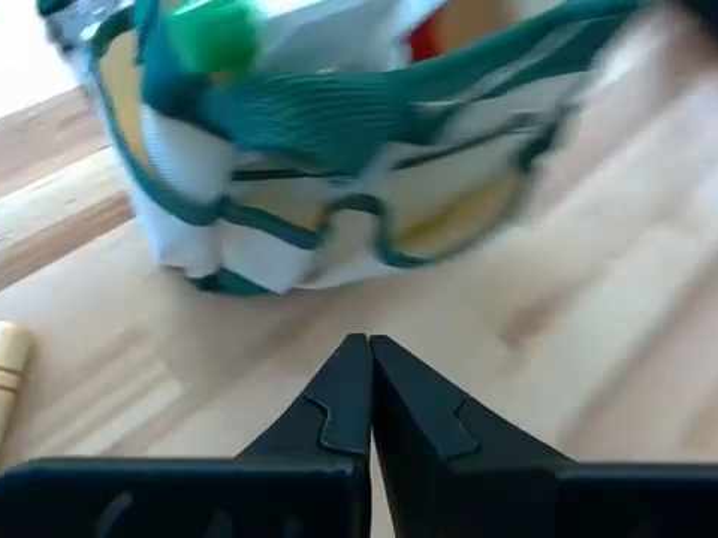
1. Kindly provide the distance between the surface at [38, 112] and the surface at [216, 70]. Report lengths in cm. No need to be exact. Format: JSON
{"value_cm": 21}
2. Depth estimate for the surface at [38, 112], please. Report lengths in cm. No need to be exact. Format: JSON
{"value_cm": 24}
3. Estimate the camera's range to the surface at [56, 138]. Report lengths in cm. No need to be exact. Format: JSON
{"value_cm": 24}
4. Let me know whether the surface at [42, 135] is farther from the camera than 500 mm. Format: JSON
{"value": false}
